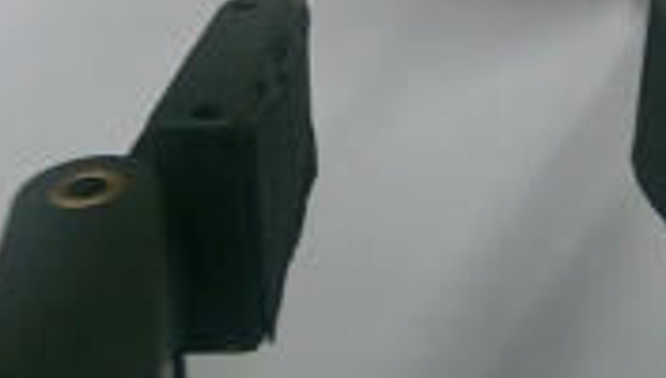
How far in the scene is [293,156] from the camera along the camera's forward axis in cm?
9.6

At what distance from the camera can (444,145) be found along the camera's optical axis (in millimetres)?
165

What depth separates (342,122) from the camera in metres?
0.173

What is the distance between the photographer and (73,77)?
197 mm

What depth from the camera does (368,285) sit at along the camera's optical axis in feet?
0.511

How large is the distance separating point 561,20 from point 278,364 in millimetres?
91

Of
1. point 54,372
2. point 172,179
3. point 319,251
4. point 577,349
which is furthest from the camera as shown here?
point 319,251

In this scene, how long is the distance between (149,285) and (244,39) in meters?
0.038

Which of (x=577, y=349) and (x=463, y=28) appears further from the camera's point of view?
(x=463, y=28)

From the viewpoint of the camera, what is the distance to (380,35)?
181 mm

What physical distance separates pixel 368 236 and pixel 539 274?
3.3cm

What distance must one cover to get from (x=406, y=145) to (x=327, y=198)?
19 millimetres

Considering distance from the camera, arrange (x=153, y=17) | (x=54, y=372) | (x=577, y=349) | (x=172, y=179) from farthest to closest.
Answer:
(x=153, y=17), (x=577, y=349), (x=172, y=179), (x=54, y=372)

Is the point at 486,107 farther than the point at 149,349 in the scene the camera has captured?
Yes

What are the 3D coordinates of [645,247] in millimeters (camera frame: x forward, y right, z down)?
(145, 56, 11)

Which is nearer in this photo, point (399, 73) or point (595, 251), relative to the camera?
point (595, 251)

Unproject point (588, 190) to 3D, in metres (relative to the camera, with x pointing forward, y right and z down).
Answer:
(0.153, 0.049, 0.000)

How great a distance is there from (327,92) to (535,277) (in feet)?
0.199

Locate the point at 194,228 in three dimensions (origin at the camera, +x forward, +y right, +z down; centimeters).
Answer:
(8.4, -1.3, 0.4)

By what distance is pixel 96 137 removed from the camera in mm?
187

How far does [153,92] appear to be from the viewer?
0.189 m

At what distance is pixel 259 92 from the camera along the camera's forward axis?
85mm

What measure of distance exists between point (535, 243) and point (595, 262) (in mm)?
11
